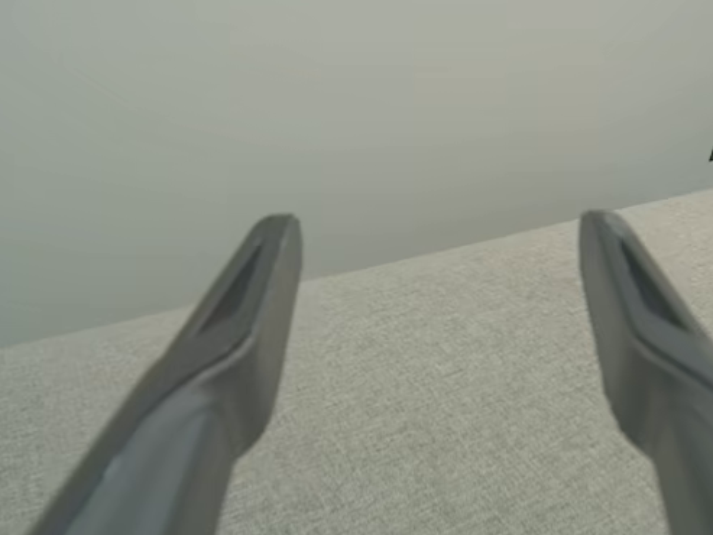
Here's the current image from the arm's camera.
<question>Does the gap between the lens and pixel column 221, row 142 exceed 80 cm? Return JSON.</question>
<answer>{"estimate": false}</answer>
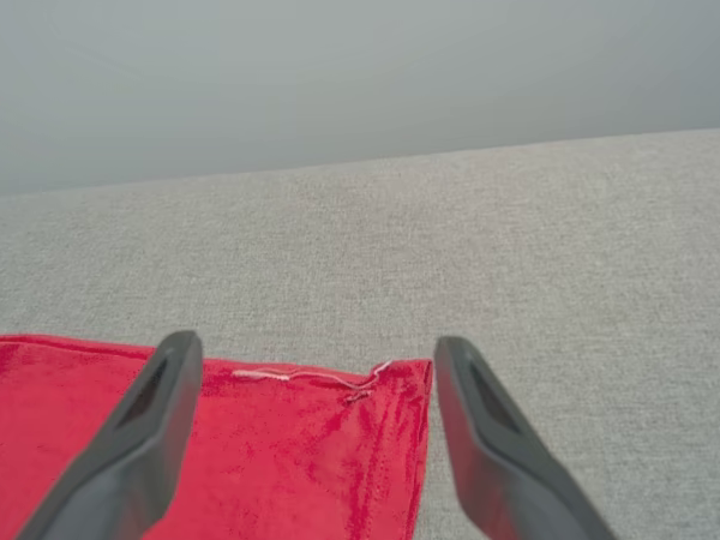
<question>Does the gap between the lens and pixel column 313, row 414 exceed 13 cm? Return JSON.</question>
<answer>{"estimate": true}</answer>
